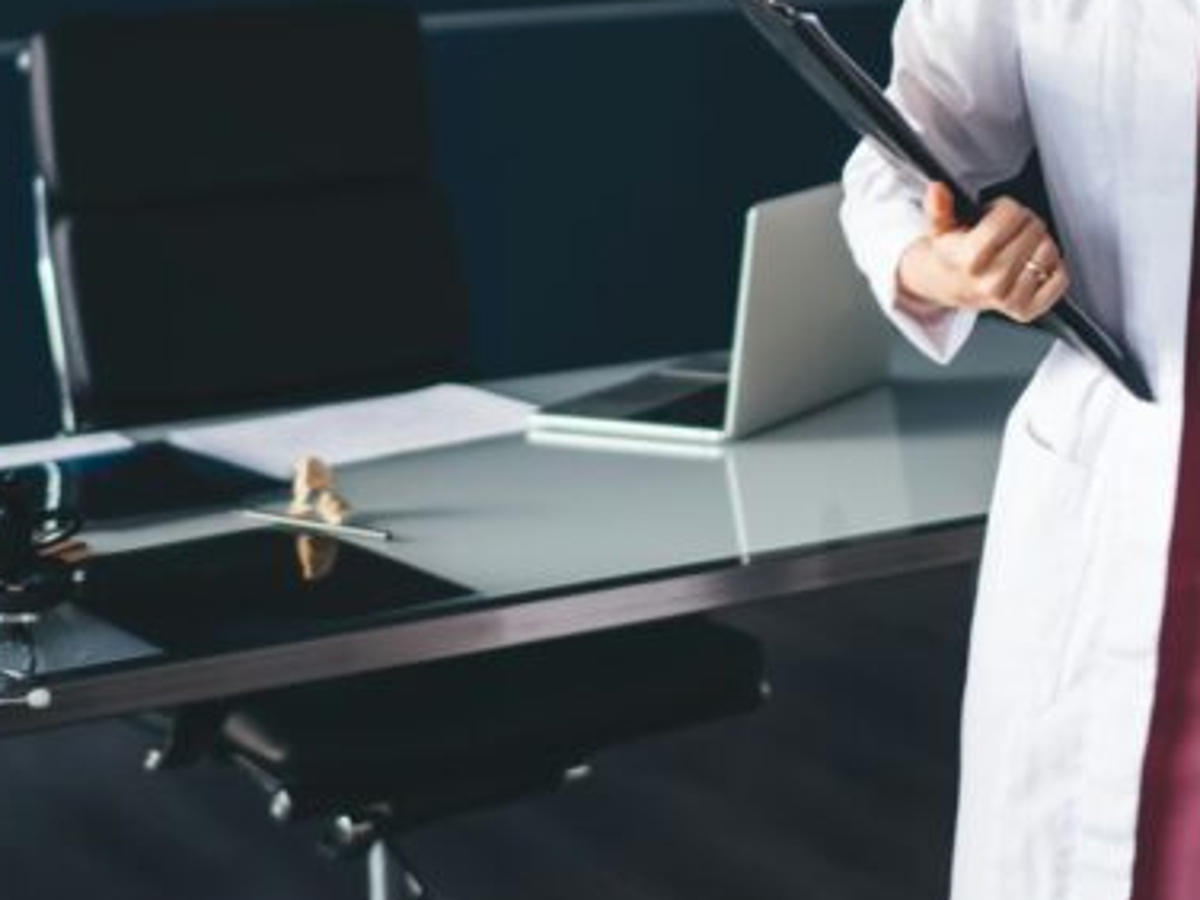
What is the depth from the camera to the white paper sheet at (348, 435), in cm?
285.2
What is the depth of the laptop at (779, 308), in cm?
286.3
